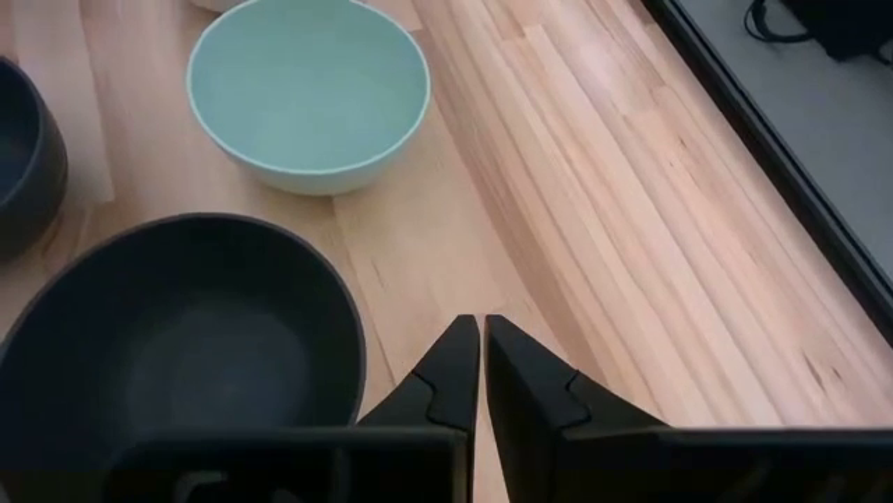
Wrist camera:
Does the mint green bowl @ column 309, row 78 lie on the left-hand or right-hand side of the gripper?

left

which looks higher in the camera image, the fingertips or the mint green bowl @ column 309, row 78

the mint green bowl @ column 309, row 78

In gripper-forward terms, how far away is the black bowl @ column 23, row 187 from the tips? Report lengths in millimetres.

about 133 millimetres

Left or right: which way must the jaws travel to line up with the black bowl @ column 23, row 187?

left

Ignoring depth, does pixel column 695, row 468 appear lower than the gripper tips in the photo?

yes

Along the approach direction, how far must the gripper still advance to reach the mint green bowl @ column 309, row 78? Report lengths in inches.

about 10.9 inches

